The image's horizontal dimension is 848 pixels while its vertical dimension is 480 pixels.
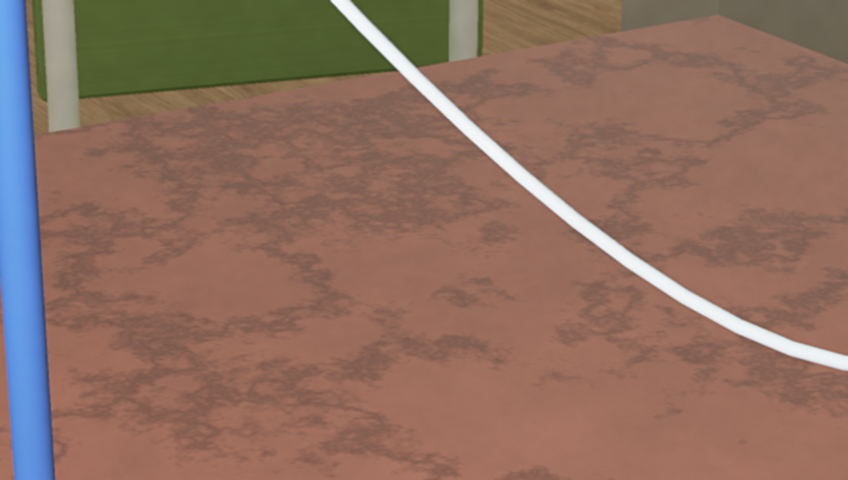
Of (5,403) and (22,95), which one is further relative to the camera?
(5,403)

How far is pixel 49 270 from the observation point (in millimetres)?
1058

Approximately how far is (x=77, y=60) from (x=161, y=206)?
852 millimetres

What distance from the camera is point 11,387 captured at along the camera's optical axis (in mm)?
660

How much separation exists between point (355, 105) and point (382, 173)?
118 mm

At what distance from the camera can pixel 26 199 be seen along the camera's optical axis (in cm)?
63.7

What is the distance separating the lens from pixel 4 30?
0.616m

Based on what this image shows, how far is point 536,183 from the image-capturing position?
0.557 metres

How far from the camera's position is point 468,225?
43.99 inches

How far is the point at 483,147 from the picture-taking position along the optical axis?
1.837 ft

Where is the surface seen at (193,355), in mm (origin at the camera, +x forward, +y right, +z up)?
(968, -102, -51)

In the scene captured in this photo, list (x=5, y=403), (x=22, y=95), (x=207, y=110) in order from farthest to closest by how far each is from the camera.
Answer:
(x=207, y=110)
(x=5, y=403)
(x=22, y=95)

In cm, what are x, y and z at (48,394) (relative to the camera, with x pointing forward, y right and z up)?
(66.4, -11.4, -4.7)

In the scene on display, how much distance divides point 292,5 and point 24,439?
1.368m

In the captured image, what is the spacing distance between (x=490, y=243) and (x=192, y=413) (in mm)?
233

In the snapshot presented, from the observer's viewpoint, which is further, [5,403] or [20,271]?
[5,403]

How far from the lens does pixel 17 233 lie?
25.16 inches

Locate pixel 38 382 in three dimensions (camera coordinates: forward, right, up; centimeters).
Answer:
(65.9, -11.6, -4.3)

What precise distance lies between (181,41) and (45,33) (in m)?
0.124

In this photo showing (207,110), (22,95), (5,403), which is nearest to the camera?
(22,95)

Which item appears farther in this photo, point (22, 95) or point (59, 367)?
point (59, 367)

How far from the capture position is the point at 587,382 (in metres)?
0.946

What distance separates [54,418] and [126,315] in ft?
0.353
